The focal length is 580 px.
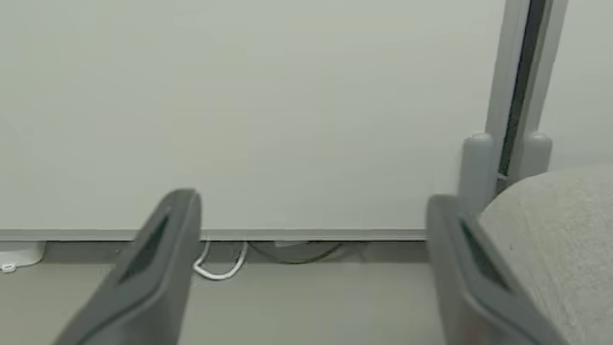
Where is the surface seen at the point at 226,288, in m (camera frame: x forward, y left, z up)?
(0.868, 0.123, -0.176)

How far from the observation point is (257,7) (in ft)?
2.28

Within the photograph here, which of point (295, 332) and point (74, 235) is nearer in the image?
point (295, 332)

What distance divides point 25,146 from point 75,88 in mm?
123

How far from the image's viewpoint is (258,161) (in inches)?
31.52

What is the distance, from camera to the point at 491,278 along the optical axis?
0.08 metres

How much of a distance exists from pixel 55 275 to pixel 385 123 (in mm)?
564

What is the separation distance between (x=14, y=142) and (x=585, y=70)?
77.3 centimetres

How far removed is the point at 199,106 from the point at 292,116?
12.3cm

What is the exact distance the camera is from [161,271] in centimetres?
8.5

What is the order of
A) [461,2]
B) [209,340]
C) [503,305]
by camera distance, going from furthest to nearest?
[209,340], [461,2], [503,305]

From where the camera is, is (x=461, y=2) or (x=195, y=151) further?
(x=195, y=151)

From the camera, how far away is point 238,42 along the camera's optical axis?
71.7 cm

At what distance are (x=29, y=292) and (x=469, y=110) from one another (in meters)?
0.69

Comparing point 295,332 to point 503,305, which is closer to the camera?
point 503,305

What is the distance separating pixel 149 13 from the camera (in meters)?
0.70

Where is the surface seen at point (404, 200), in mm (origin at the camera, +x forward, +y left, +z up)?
(830, -142, -41)

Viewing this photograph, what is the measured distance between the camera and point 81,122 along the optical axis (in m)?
0.78

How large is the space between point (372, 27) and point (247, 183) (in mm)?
281

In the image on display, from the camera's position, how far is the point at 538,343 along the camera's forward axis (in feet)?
0.24

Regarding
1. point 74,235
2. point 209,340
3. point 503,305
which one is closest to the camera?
point 503,305

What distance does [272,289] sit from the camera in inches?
34.13

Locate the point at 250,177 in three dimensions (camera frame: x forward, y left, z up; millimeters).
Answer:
(815, 82, -8)
